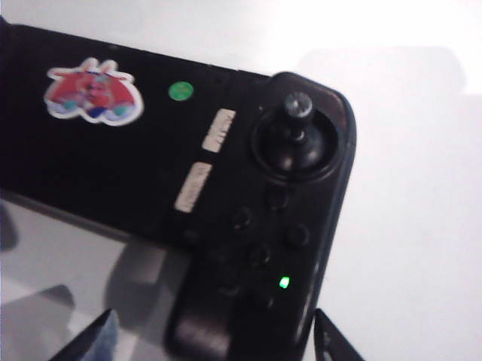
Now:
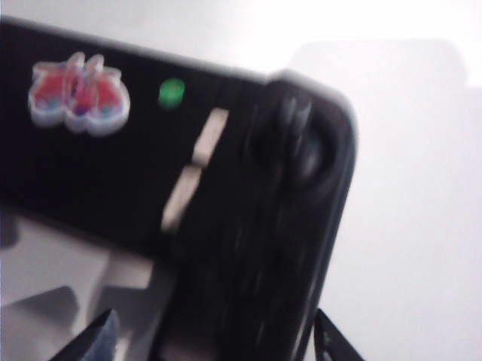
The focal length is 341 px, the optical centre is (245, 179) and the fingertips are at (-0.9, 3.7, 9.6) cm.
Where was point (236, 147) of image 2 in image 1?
[243, 143]
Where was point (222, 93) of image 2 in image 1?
[228, 95]
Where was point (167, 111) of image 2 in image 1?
[177, 110]
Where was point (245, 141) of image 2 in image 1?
[251, 138]
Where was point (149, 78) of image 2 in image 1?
[159, 82]
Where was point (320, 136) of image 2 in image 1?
[322, 131]
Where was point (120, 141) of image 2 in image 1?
[132, 136]
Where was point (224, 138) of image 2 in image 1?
[230, 136]
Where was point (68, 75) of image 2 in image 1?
[82, 80]
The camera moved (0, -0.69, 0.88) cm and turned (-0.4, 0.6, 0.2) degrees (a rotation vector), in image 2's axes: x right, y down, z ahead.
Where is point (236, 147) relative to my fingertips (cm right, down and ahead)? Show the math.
In image 1: (243, 143)
Lens distortion: small
Corrected for the turn = (243, 143) rotated by (0.4, -0.6, -0.2) degrees = (239, 141)
Parallax in y = 141 − 147 = -6 px, too small to triangulate
Depth ≈ 11.2 cm
Right of the camera = (x − centre x) × depth ÷ focal length = (236 − 245) × 11.2 ÷ 341 = -0.3 cm
Down from the camera = (y − centre y) × depth ÷ focal length = (147 − 179) × 11.2 ÷ 341 = -1.1 cm
From the fingertips = (right, down, depth) − fingertips = (-0.3, -1.1, 11.2) − (-0.9, 3.7, 9.6) = (0.6, -4.8, 1.6) cm
Between the fingers? no
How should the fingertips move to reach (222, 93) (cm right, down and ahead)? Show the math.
In image 1: (228, 95)
Lens distortion: small
Corrected for the turn = (228, 95) rotated by (0.4, -0.6, -0.2) degrees = (224, 92)
Parallax in x = 224 − 222 = 2 px, too small to triangulate
Depth ≈ 12.5 cm
Right of the camera = (x − centre x) × depth ÷ focal length = (222 − 245) × 12.5 ÷ 341 = -0.8 cm
Down from the camera = (y − centre y) × depth ÷ focal length = (93 − 179) × 12.5 ÷ 341 = -3.2 cm
From the fingertips = (right, down, depth) − fingertips = (-0.8, -3.2, 12.5) − (-0.9, 3.7, 9.6) = (0.1, -6.9, 2.9) cm
Between the fingers? no
